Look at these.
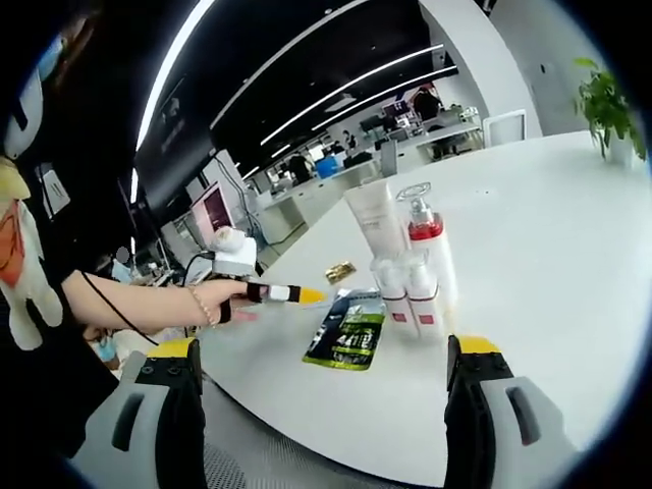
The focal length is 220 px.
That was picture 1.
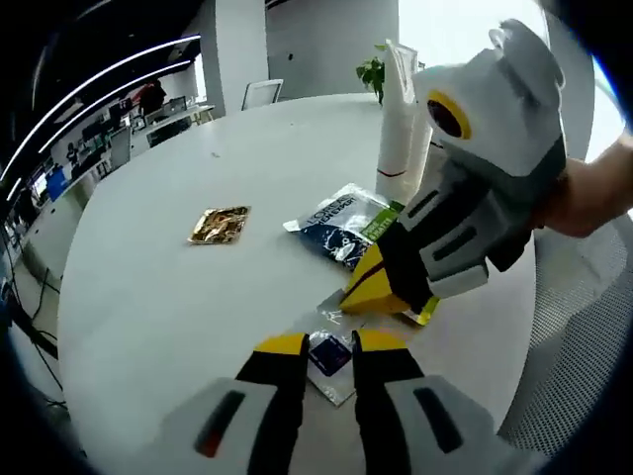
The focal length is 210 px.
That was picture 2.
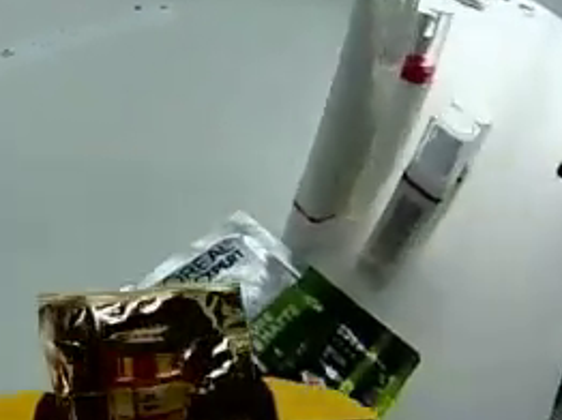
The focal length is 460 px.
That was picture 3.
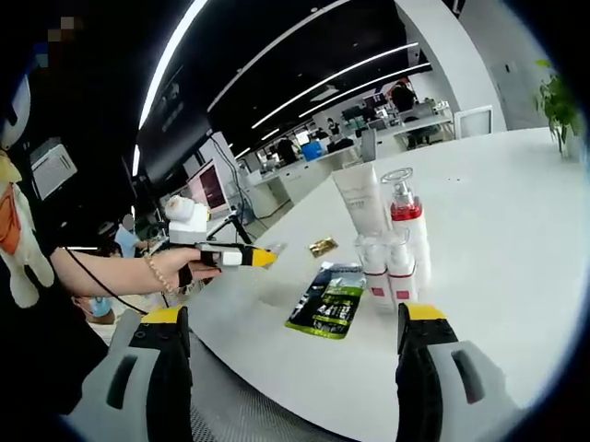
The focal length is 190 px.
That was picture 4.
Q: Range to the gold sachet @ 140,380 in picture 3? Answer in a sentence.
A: It's about 11.0 cm away.
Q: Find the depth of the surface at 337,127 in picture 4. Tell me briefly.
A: Maybe 528.2 cm.
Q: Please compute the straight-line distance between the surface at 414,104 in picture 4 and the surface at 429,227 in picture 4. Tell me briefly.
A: Roughly 423.5 cm in a straight line.
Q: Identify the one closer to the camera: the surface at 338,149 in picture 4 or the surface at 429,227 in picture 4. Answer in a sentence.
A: The surface at 429,227 in picture 4 is nearer.
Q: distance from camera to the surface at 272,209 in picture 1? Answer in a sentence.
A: I'd estimate 382.7 cm.
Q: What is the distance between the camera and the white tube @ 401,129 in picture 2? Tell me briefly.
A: Close to 19.0 cm.
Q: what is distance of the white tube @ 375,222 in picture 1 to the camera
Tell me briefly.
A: Around 23.9 cm.
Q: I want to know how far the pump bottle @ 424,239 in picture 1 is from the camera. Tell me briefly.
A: Estimated at 20.6 cm.
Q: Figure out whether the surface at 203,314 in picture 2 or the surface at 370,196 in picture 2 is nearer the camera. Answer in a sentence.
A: The surface at 203,314 in picture 2 is closer to the camera.
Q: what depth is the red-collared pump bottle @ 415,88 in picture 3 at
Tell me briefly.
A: Around 26.4 cm.
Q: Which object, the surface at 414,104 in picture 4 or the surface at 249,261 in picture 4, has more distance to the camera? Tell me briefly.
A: Looks like the surface at 414,104 in picture 4.
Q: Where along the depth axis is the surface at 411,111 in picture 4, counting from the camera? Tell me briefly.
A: 269.8 cm.
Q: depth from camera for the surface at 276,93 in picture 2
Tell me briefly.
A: About 118.1 cm.
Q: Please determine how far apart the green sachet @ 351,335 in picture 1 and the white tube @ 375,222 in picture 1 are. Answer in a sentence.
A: It's about 16.9 cm.
